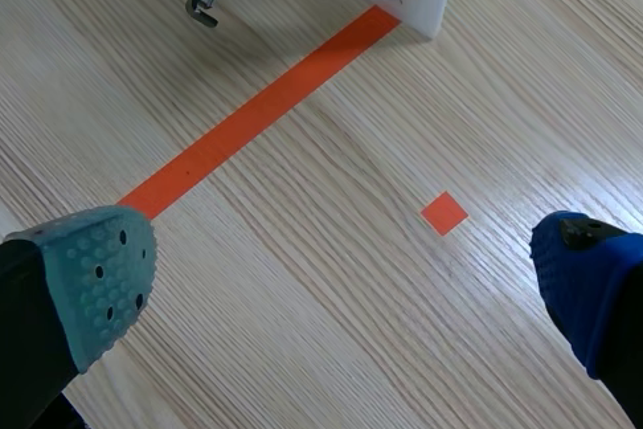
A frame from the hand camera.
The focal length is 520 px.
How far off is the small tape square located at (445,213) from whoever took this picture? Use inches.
approx. 11.7 in
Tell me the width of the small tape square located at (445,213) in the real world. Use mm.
approx. 20 mm
